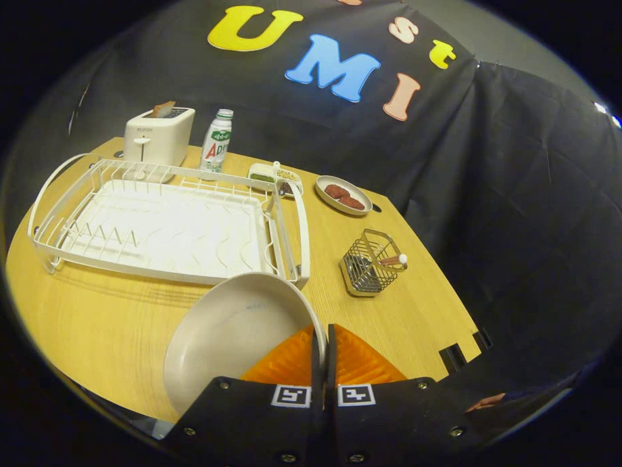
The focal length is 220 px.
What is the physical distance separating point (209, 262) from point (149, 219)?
0.154 metres

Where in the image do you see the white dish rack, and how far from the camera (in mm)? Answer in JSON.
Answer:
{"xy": [159, 225], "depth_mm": 324}

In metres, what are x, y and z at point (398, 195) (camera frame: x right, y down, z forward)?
(0.479, -0.241, 1.139)

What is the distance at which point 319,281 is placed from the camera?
38.6 cm

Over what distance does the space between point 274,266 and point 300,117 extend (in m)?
0.676

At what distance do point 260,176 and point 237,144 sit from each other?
303 millimetres

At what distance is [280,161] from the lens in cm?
85.0

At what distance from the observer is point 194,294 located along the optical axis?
0.274 metres

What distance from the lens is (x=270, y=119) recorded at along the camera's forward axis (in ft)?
2.331

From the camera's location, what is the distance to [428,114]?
0.819m

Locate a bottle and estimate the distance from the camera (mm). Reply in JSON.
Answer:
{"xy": [217, 141], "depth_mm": 396}

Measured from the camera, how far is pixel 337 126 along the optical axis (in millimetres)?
798

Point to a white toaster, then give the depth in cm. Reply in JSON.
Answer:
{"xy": [157, 138], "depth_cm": 30.8}

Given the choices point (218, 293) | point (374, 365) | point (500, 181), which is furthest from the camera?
point (500, 181)

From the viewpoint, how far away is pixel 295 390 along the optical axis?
6.1 centimetres

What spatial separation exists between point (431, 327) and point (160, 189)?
2.138ft

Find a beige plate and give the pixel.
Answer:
(226, 336)

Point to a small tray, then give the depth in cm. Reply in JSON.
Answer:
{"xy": [275, 174], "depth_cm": 62.2}

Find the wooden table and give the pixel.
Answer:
(91, 319)

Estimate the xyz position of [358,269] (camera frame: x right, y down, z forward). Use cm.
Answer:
(8.8, 7.6, 40.1)

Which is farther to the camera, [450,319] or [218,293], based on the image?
[450,319]

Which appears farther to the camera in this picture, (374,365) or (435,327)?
(435,327)

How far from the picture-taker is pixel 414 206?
112.4 cm
